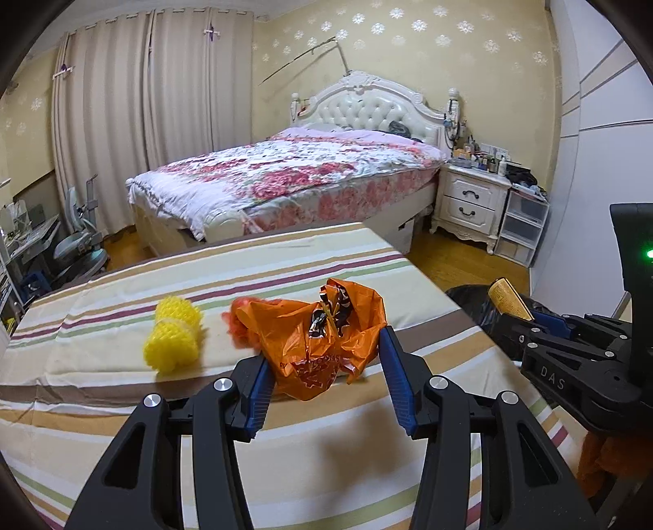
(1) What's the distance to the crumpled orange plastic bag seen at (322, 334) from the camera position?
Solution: 11.3 cm
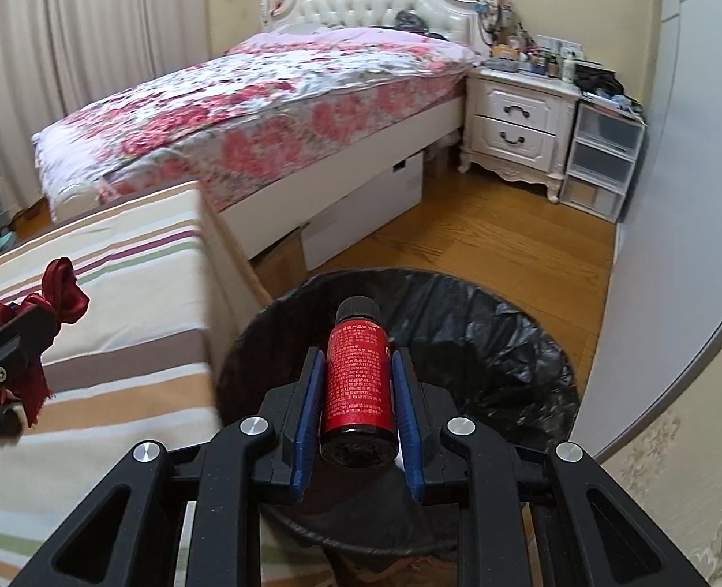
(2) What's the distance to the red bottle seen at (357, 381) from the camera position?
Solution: 10.6 cm
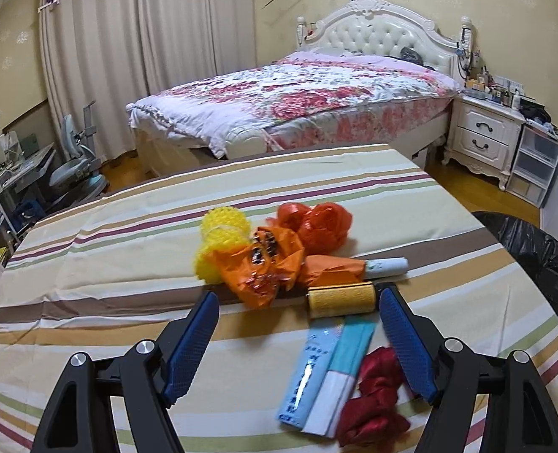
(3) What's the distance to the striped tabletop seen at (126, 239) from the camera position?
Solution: 29.3 cm
